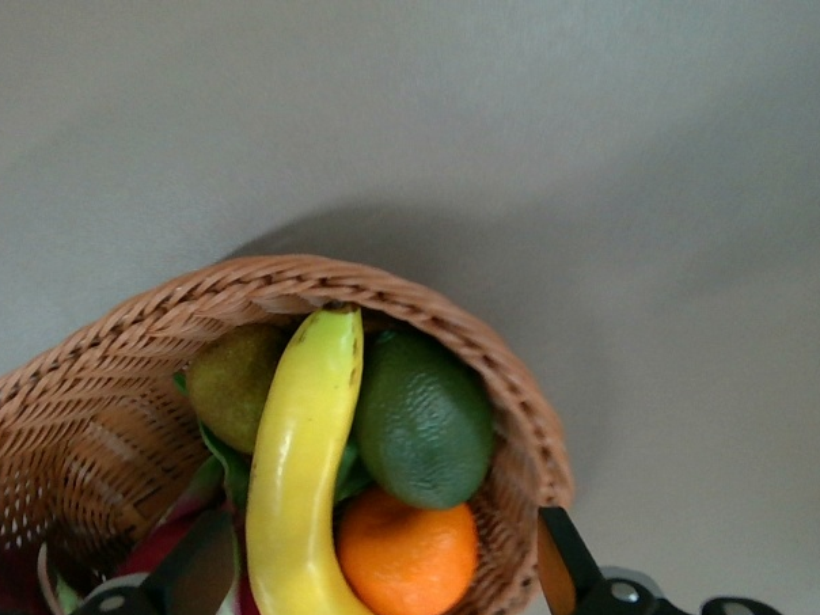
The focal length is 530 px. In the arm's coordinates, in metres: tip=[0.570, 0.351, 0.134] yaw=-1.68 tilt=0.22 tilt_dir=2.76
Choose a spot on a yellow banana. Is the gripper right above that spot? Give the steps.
Yellow banana: pixel (302, 504)
Going straight down, the gripper lands at: (402, 421)
Offset right in the picture ≈ -0.041 m
Offset up in the picture ≈ -0.029 m
Picture right, in the arm's axes = (cos(yaw), sin(yaw)) = (cos(-1.68), sin(-1.68)) = (-0.109, -0.994)
Picture up, in the arm's axes = (-sin(yaw), cos(yaw)) = (0.994, -0.109)
Move = offset right × picture right + offset up × picture up = -0.041 × (-0.109, -0.994) + (-0.029) × (0.994, -0.109) = (-0.024, 0.044) m
New position = tip + move = (0.570, 0.351) + (-0.024, 0.044) = (0.546, 0.395) m
Distance to move = √((-0.024)² + 0.044²) = 0.050 m
Lined up (within 0.02 m)? 0.050 ≥ 0.02, so no
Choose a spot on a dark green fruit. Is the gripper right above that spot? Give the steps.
Dark green fruit: pixel (424, 421)
Going straight down, the gripper lands at: (402, 421)
Offset right in the picture ≈ 0.009 m
Offset up in the picture ≈ 0.000 m
Picture right, in the arm's axes = (cos(yaw), sin(yaw)) = (cos(-1.68), sin(-1.68)) = (-0.109, -0.994)
Picture up, in the arm's axes = (-sin(yaw), cos(yaw)) = (0.994, -0.109)
Move = offset right × picture right + offset up × picture up = 0.009 × (-0.109, -0.994) + 0.000 × (0.994, -0.109) = (-0.001, -0.009) m
New position = tip + move = (0.570, 0.351) + (-0.001, -0.009) = (0.569, 0.342) m
Distance to move = √((-0.001)² + (-0.009)²) = 0.009 m
Lined up (within 0.02 m)? 0.009 < 0.02, so yes
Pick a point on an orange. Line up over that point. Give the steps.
Orange: pixel (406, 557)
Going straight down, the gripper lands at: (402, 421)
Offset right in the picture ≈ 0.001 m
Offset up in the picture ≈ -0.071 m
Picture right, in the arm's axes = (cos(yaw), sin(yaw)) = (cos(-1.68), sin(-1.68)) = (-0.109, -0.994)
Picture up, in the arm's axes = (-sin(yaw), cos(yaw)) = (0.994, -0.109)
Move = offset right × picture right + offset up × picture up = 0.001 × (-0.109, -0.994) + (-0.071) × (0.994, -0.109) = (-0.071, 0.007) m
New position = tip + move = (0.570, 0.351) + (-0.071, 0.007) = (0.499, 0.358) m
Distance to move = √((-0.071)² + 0.007²) = 0.071 m
Lined up before moving (within 0.02 m)? 0.071 ≥ 0.02, so no
